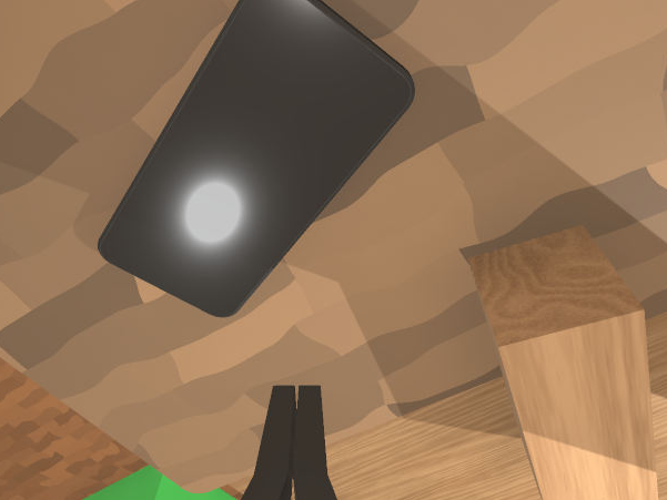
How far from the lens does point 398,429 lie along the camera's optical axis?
323 millimetres

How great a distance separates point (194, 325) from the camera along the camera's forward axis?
0.905 feet

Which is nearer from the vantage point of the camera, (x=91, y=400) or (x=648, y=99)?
(x=648, y=99)

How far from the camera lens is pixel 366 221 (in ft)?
0.78

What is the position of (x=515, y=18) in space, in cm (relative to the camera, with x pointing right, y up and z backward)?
(6.6, 8.4, -19.0)

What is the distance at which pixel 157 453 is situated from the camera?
1.109 ft

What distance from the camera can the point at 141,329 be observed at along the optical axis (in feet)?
0.91

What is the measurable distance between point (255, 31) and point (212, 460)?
268 millimetres

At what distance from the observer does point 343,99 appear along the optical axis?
0.20 metres

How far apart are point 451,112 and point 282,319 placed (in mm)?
133

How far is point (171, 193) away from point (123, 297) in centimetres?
7.4

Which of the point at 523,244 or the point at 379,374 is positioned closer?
the point at 523,244

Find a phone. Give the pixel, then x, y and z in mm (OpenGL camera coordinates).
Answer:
(255, 148), at (-31, 41, -211)

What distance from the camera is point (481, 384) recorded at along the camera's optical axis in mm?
299

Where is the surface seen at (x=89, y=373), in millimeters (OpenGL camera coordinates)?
(-136, -69, -297)

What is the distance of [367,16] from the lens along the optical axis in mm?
190

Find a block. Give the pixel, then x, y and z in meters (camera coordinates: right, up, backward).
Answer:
[573,371], at (0.095, -0.048, -0.208)

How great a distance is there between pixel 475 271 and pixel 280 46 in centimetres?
12.9

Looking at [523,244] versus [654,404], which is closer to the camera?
[523,244]
